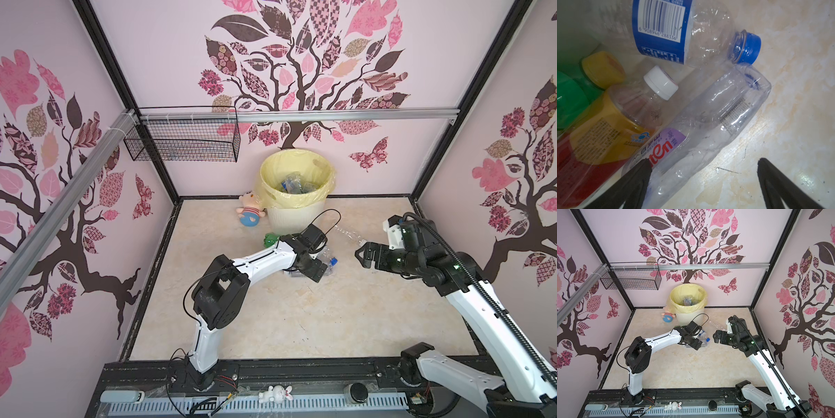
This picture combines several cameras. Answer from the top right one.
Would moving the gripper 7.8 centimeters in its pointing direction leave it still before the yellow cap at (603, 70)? no
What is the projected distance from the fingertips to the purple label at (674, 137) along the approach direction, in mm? 18 millimeters
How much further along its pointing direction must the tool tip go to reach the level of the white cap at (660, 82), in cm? 3.7 centimeters
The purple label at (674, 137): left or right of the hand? left
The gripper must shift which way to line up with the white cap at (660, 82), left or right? left
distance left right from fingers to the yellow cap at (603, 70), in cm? left by 8.3 centimeters
